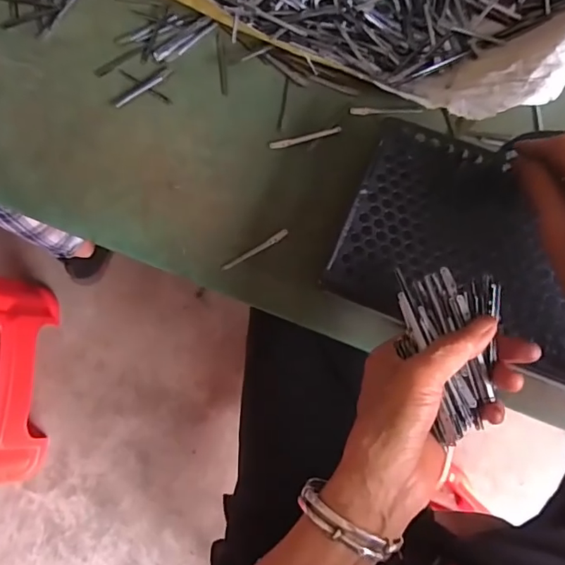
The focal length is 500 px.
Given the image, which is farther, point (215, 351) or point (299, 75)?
point (215, 351)

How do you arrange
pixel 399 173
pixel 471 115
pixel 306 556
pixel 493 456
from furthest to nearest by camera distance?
1. pixel 493 456
2. pixel 471 115
3. pixel 399 173
4. pixel 306 556

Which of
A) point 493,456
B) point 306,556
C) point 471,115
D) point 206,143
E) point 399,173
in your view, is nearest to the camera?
point 306,556

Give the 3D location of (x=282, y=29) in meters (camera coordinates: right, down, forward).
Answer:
(0.000, -0.233, 0.460)

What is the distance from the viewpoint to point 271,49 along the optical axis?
1.609 feet

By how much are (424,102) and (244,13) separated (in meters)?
0.18

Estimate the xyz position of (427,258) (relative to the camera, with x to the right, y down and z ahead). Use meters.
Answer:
(0.109, -0.018, 0.376)

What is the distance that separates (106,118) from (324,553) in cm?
42.7

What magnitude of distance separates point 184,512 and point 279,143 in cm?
79.6

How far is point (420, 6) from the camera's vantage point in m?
0.49

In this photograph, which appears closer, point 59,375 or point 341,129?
point 341,129

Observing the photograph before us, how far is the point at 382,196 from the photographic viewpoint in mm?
387

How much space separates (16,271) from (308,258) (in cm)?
87.3

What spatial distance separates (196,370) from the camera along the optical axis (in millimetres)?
1021

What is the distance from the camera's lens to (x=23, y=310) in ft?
3.13

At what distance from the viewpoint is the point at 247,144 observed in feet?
1.56

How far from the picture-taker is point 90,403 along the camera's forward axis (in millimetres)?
1028

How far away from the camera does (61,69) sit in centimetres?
50.1

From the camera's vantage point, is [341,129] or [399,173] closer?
[399,173]

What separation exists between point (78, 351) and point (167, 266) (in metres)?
0.70

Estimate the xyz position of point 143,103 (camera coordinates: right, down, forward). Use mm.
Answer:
(-137, -175, 492)

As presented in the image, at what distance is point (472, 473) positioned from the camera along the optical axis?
3.166 ft

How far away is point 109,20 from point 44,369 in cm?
75.7
